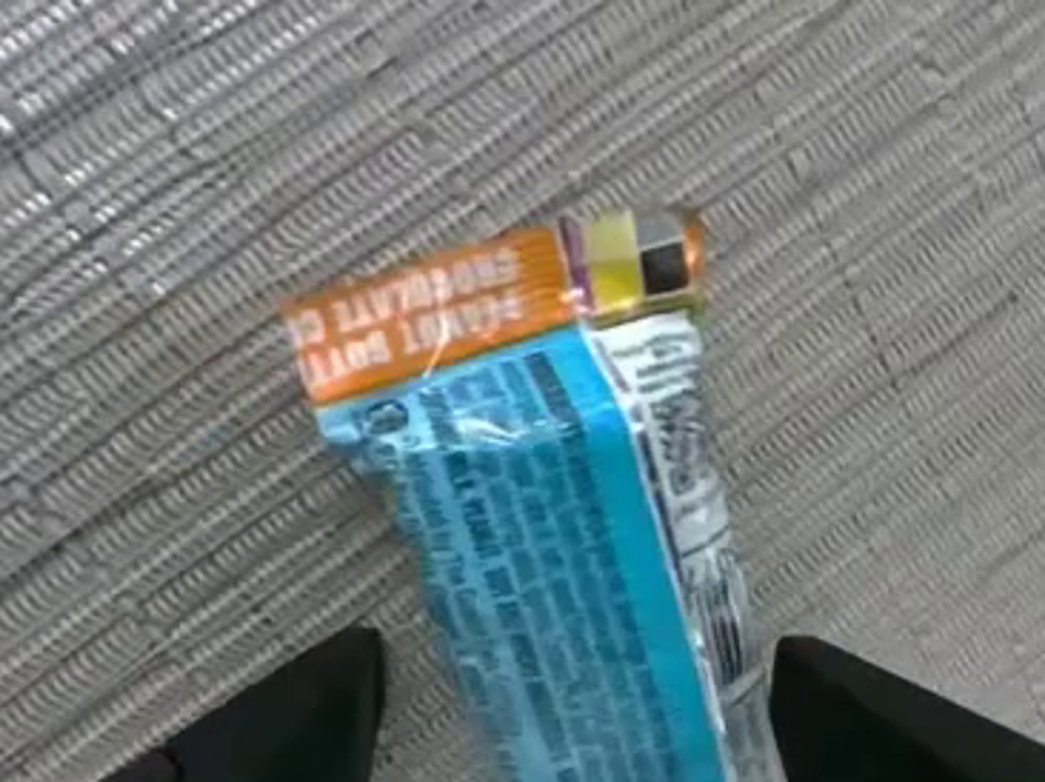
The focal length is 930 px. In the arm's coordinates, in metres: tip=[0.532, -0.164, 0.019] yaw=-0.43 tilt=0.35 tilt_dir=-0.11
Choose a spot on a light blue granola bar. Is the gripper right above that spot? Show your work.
Light blue granola bar: at (558, 572)
Going straight down, the gripper lands at: (592, 683)
Offset right in the picture ≈ -0.010 m
Offset up in the picture ≈ 0.020 m
Picture right, in the arm's axes = (cos(yaw), sin(yaw)) = (cos(-0.43), sin(-0.43)) = (0.909, -0.417)
Picture up, in the arm's axes = (-sin(yaw), cos(yaw)) = (0.417, 0.909)
Move = offset right · picture right + offset up · picture up = -0.010 · (0.909, -0.417) + 0.020 · (0.417, 0.909) = (-0.001, 0.022) m
Goal = tip + move = (0.532, -0.164) + (-0.001, 0.022) = (0.531, -0.142) m
Length of the move = √((-0.001)² + 0.022²) = 0.022 m
Lined up (within 0.02 m)? 0.022 ≥ 0.02, so no
